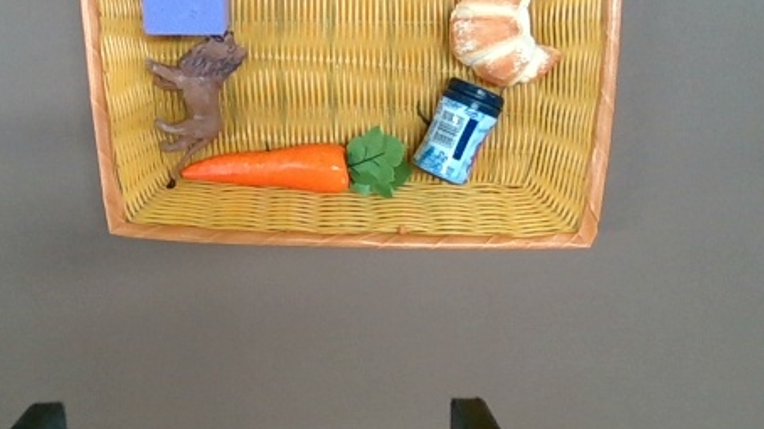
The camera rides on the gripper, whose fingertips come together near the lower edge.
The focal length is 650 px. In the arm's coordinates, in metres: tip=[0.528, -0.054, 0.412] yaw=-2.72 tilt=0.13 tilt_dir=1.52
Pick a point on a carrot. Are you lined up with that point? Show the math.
Carrot: pixel (313, 169)
Going straight down, the gripper lands at: (315, 132)
Gap right in the picture ≈ 0.000 m
Gap up in the picture ≈ -0.025 m
Picture right, in the arm's axes = (cos(yaw), sin(yaw)) = (cos(-2.72), sin(-2.72)) = (-0.912, -0.409)
Picture up, in the arm's axes = (-sin(yaw), cos(yaw)) = (0.409, -0.912)
Move = gap right × picture right + gap up × picture up = 0.000 × (-0.912, -0.409) + (-0.025) × (0.409, -0.912) = (-0.010, 0.023) m
Target = tip + move = (0.528, -0.054) + (-0.010, 0.023) = (0.518, -0.031) m
Distance to move = √((-0.010)² + 0.023²) = 0.025 m
Lined up (within 0.02 m)? 0.025 ≥ 0.02, so no
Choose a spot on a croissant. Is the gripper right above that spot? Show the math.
Croissant: pixel (493, 42)
Going straight down, the gripper lands at: (315, 132)
Gap right in the picture ≈ 0.137 m
Gap up in the picture ≈ 0.077 m
Picture right, in the arm's axes = (cos(yaw), sin(yaw)) = (cos(-2.72), sin(-2.72)) = (-0.912, -0.409)
Picture up, in the arm's axes = (-sin(yaw), cos(yaw)) = (0.409, -0.912)
Move = gap right × picture right + gap up × picture up = 0.137 × (-0.912, -0.409) + 0.077 × (0.409, -0.912) = (-0.093, -0.126) m
Target = tip + move = (0.528, -0.054) + (-0.093, -0.126) = (0.435, -0.180) m
Distance to move = √((-0.093)² + (-0.126)²) = 0.157 m
Lined up (within 0.02 m)? 0.157 ≥ 0.02, so no
